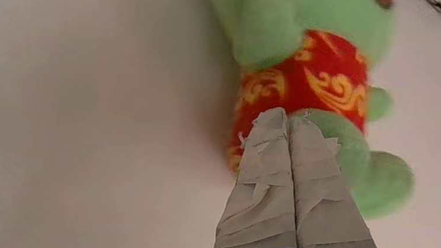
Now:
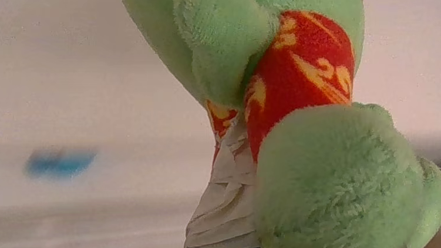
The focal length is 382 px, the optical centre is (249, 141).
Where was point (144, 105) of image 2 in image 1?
[175, 209]
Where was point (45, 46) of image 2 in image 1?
[54, 66]
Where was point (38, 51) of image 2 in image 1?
[39, 70]
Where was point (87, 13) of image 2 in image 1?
[135, 38]
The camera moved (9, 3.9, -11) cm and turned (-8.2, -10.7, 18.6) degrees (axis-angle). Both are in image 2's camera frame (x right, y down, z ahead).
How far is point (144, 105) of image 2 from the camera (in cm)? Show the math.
Same point in image 1: (175, 209)
Lens distortion: small
With the camera's turn undone = (175, 209) rotated by (8.2, 10.7, -18.6) degrees = (263, 162)
Disparity in x = 263 − 144 = 119 px
Pixels from centre = 263 − 249 = 14 px
Depth = (focal length × move right − pixels from centre × move ahead) ÷ disparity = (382 × 9 − 14 × (-11)) ÷ 119 = (3438 − (-154)) ÷ 119 = 3592 ÷ 119 = 30.2 cm
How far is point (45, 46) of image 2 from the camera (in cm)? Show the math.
Same point in image 1: (54, 66)
Lens distortion: small
With the camera's turn undone = (54, 66) rotated by (8.2, 10.7, -18.6) degrees = (111, 69)
Disparity in x = 111 − 45 = 66 px
Pixels from centre = 111 − 249 = -138 px
Depth = (focal length × move right − pixels from centre × move ahead) ÷ disparity = (382 × 9 − (-138) × (-11)) ÷ 66 = (3438 − 1518) ÷ 66 = 1920 ÷ 66 = 29.1 cm
